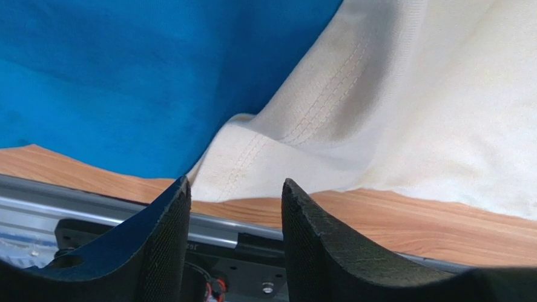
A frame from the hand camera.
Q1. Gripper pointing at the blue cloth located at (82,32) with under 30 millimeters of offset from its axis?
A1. No.

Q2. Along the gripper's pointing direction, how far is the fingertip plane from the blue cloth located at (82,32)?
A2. 1.8 inches.

